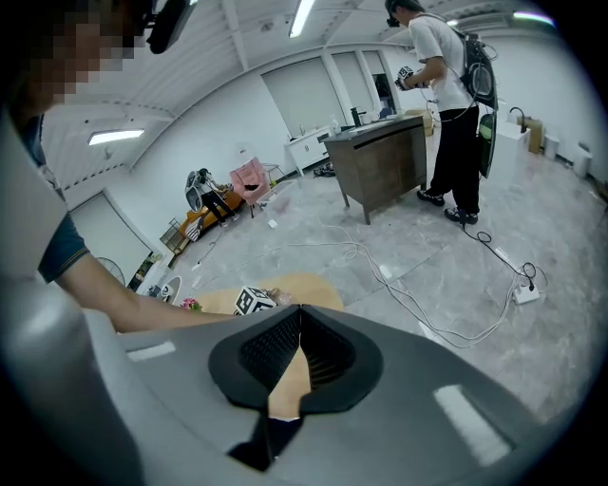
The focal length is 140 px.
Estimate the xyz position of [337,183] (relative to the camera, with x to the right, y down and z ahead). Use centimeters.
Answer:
(53.2, -88.2, 214.9)

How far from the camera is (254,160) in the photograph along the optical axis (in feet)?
8.452

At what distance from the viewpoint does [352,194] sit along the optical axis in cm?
125.0

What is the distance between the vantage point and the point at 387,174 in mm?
1007

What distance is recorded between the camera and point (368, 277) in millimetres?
919

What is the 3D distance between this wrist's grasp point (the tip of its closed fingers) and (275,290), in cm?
36.3

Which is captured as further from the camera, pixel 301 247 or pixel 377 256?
pixel 301 247

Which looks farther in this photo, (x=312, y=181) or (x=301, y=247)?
(x=312, y=181)

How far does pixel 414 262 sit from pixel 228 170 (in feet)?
12.823

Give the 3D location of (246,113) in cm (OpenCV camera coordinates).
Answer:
(-129.0, -284.3, 249.0)

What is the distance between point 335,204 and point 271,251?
3.163 ft

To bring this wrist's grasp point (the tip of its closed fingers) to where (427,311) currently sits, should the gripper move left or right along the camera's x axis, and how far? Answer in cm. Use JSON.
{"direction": "right", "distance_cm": 69.1}

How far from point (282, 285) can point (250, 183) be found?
101.14 inches

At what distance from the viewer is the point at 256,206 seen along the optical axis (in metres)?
2.922

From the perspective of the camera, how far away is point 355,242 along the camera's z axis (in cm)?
118.5

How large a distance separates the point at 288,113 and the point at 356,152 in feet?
10.272

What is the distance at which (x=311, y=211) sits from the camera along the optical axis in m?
1.871

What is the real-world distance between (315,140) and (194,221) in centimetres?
364.2

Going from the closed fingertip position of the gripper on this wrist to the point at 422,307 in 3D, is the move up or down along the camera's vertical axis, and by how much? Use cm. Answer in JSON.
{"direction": "down", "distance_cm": 32.8}

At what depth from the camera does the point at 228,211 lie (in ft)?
9.353

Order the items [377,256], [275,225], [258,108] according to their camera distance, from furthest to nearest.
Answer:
[258,108] > [275,225] > [377,256]

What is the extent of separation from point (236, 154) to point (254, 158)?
81.5cm

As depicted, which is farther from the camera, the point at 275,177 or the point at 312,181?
the point at 275,177

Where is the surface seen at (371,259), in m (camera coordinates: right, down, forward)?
(0.504, 0.149, 1.004)

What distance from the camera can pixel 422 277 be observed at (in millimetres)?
739

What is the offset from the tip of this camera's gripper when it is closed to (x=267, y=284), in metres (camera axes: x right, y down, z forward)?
(-0.157, 0.149, 0.515)

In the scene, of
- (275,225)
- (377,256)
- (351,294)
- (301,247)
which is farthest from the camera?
(275,225)
